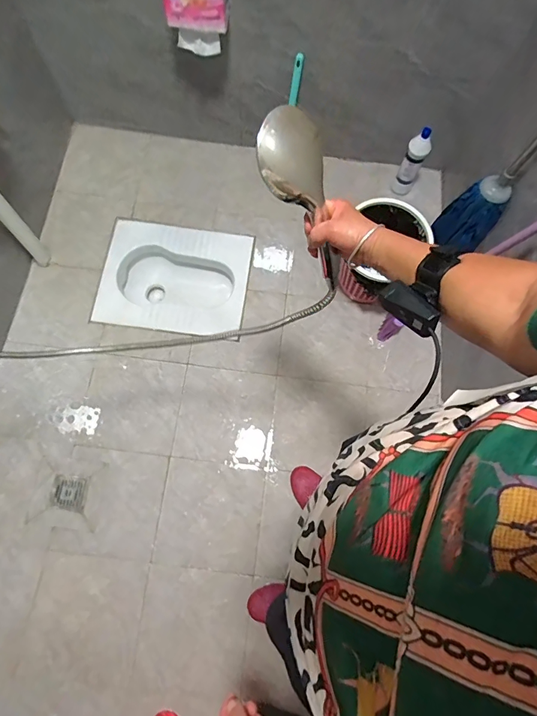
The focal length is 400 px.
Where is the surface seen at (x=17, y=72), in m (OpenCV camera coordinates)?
(-0.779, -0.885, 1.251)

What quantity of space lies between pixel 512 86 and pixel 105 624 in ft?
6.444

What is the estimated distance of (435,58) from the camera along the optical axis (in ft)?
3.868

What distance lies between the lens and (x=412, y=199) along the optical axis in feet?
5.301

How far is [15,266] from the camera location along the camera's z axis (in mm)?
1262

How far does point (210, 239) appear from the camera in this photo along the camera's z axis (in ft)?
4.858

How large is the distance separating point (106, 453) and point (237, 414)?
16.94 inches

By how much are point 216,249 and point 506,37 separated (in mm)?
1034

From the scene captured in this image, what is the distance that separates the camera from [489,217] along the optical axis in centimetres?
108.2

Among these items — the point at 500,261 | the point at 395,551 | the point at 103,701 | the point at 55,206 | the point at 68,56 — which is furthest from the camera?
the point at 55,206

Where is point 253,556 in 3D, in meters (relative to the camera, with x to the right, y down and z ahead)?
(-0.046, 0.593, 1.202)

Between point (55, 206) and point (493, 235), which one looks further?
point (55, 206)

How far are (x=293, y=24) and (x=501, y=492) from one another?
133.4 centimetres

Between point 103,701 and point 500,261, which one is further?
point 103,701

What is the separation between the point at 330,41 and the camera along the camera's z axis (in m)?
1.144

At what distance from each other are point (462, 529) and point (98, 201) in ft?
5.467

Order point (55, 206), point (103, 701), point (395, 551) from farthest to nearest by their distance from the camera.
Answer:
1. point (55, 206)
2. point (103, 701)
3. point (395, 551)

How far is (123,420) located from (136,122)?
3.553 ft

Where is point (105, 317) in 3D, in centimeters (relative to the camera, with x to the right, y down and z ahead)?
(-57.3, -14.2, 141.3)

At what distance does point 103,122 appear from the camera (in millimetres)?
1465

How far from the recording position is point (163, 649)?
1127mm

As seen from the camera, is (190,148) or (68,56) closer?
(68,56)

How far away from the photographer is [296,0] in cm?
105.2
